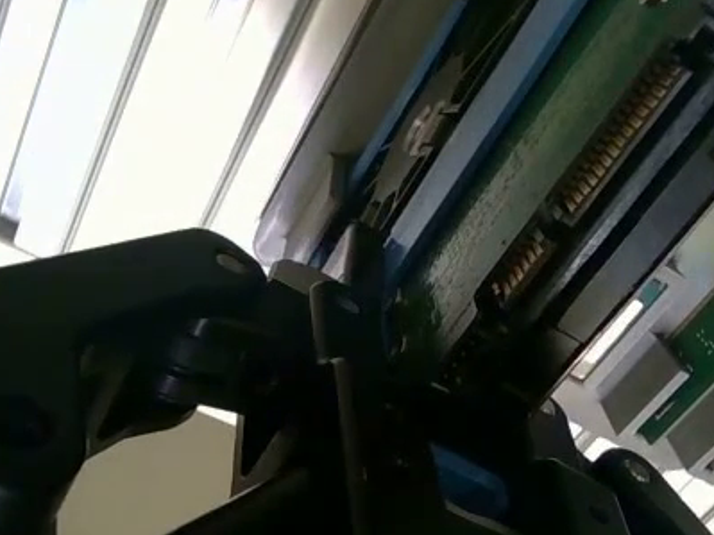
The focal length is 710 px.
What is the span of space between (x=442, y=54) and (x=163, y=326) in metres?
0.12

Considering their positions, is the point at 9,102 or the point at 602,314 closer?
the point at 602,314

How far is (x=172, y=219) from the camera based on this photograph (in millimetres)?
247

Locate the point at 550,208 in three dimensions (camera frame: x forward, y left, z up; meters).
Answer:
(0.109, -0.030, 0.009)

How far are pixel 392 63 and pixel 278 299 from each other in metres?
0.12

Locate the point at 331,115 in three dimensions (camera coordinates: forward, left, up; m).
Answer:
(0.223, 0.008, 0.047)

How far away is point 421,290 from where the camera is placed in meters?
0.13

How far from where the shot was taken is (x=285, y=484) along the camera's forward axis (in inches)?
3.33

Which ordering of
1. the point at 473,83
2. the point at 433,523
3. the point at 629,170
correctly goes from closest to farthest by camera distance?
1. the point at 433,523
2. the point at 629,170
3. the point at 473,83

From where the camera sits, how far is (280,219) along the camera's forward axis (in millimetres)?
233

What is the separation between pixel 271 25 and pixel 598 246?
0.15m

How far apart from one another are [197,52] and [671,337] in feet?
0.62

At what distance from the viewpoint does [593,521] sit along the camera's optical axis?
89 millimetres

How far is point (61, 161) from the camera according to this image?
0.24m

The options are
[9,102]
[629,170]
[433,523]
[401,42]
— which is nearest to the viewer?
[433,523]

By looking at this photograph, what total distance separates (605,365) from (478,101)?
150 millimetres

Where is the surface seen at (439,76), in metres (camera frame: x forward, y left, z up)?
(0.181, -0.021, 0.048)

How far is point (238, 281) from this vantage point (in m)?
0.11

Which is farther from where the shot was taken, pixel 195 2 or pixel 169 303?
pixel 195 2

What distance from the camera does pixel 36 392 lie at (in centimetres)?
7.4

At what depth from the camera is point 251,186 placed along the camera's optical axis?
0.792 feet

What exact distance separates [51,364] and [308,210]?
0.15 metres

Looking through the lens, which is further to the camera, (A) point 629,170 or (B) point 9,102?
(B) point 9,102
